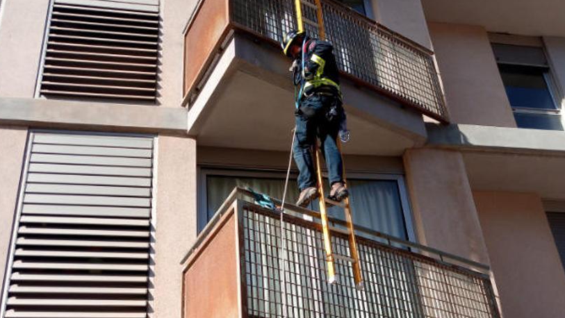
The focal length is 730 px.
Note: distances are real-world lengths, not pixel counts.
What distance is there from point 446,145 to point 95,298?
16.3 ft

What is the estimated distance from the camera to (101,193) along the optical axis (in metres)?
8.17

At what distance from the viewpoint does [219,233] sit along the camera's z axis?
260 inches

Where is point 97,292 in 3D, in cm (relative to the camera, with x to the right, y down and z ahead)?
(-187, 136, 744)

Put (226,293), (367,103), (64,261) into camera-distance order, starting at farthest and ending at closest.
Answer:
(367,103) > (64,261) > (226,293)

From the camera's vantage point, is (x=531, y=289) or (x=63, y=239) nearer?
(x=63, y=239)

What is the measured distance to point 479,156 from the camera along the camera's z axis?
398 inches

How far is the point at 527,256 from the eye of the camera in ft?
34.0

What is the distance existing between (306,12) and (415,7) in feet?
9.34

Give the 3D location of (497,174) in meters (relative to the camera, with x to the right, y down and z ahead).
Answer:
(3.11, 0.23, 10.57)

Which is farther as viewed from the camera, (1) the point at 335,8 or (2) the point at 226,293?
(1) the point at 335,8

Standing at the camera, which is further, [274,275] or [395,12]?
[395,12]

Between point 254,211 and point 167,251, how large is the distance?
6.11ft

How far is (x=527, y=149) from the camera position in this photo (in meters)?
10.1

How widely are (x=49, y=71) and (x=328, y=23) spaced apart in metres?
3.52

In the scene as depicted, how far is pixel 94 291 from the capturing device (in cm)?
745

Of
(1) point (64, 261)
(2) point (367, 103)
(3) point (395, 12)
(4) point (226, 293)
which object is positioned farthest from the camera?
(3) point (395, 12)

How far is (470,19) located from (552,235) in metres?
4.04

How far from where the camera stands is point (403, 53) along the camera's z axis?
9.99 m

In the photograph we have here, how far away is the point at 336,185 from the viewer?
6561mm

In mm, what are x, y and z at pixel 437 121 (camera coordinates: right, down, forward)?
(2122, -509, 10029)

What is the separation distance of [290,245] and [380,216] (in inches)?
112

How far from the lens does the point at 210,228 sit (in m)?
7.00
